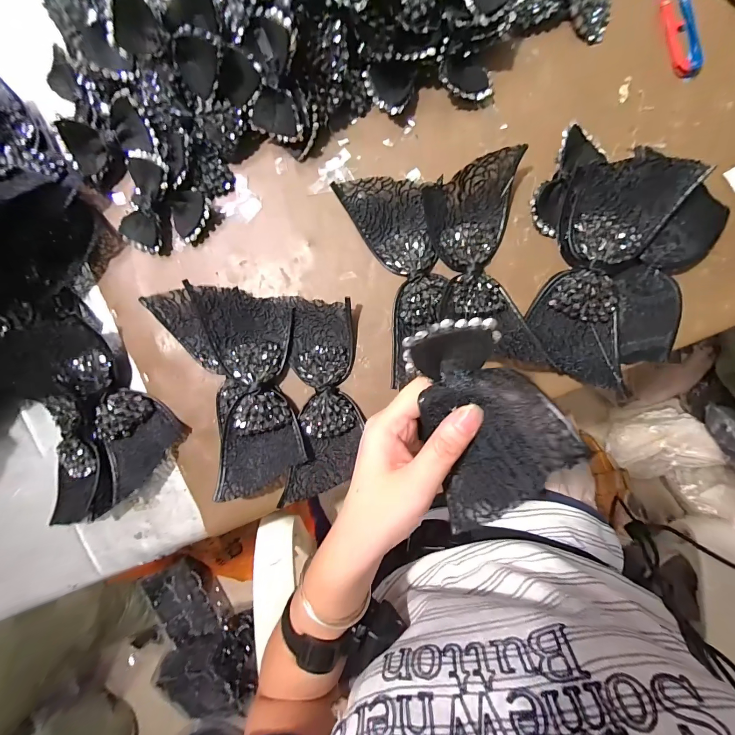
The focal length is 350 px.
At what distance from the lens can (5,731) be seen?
84.7cm

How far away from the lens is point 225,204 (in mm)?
375

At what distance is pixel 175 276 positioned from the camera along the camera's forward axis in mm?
382

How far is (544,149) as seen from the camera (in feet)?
1.132

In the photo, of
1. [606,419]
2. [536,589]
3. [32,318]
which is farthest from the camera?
[606,419]

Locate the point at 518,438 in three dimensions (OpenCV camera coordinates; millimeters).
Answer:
(86, 40, 197)

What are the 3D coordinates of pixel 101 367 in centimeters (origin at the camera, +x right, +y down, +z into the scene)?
(-27.8, 0.0, 36.2)

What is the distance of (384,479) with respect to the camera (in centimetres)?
21.7

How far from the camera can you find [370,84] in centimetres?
34.0

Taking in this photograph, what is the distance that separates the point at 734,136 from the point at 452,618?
1.631 ft

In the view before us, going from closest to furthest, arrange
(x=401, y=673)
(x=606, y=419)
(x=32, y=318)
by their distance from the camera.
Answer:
(x=401, y=673) → (x=32, y=318) → (x=606, y=419)

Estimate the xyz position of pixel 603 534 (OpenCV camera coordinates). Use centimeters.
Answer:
(26.7, 18.9, 39.3)

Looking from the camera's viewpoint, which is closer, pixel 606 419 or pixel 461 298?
pixel 461 298

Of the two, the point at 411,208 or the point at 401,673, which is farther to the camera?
the point at 411,208

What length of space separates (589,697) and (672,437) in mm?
980

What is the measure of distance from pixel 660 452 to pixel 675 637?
33.14 inches

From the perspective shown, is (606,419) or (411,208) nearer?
(411,208)

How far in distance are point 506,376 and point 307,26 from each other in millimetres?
349

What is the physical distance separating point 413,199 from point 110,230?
33.0 centimetres

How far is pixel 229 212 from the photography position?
1.235ft

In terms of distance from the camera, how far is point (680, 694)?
0.621 feet

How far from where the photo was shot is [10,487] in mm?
408

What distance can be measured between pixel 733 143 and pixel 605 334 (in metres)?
0.210
